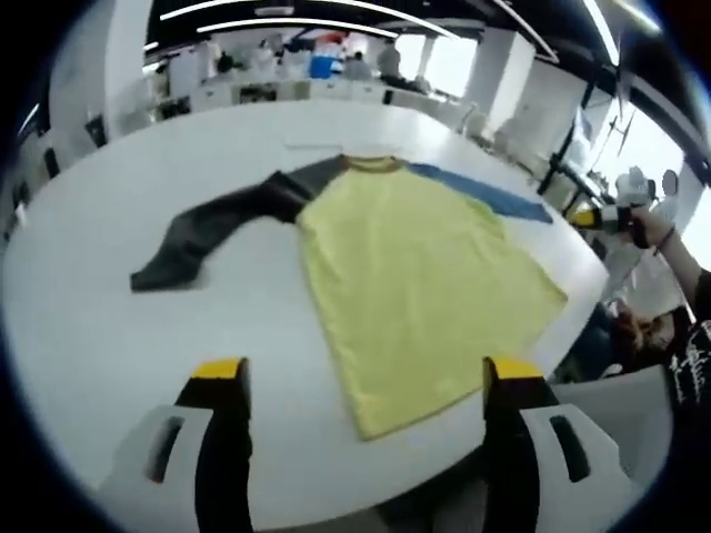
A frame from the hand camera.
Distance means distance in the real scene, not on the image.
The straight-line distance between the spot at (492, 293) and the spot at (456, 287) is 56 mm.
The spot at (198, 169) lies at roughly 352 mm from the camera.
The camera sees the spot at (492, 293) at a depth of 268 mm.
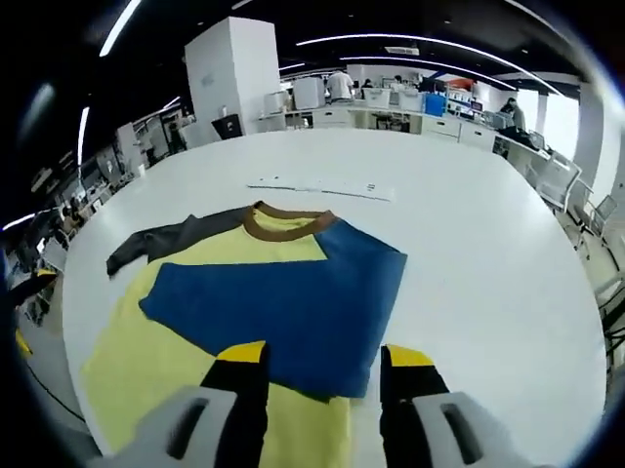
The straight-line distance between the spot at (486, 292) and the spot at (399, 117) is 4497 mm.
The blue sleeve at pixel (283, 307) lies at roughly 183 mm from the camera.
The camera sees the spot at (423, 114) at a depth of 1476 mm.
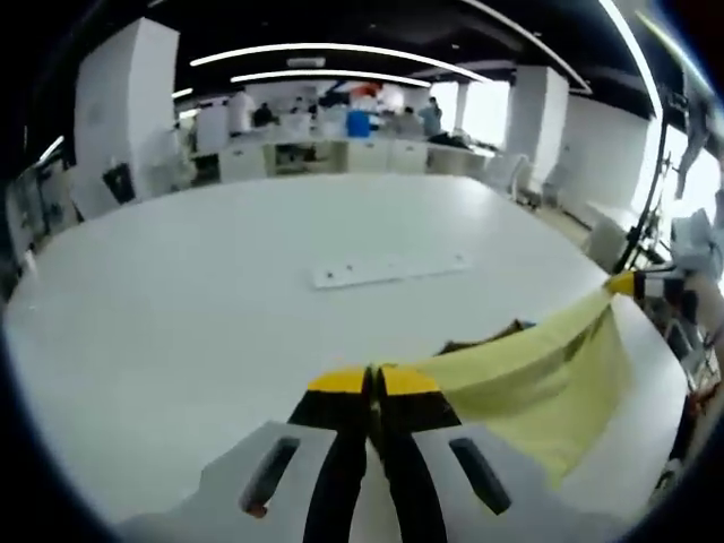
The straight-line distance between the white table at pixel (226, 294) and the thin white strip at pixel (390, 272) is 247 mm.
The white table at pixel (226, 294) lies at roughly 295 mm from the camera.
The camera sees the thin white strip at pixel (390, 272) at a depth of 369 mm.
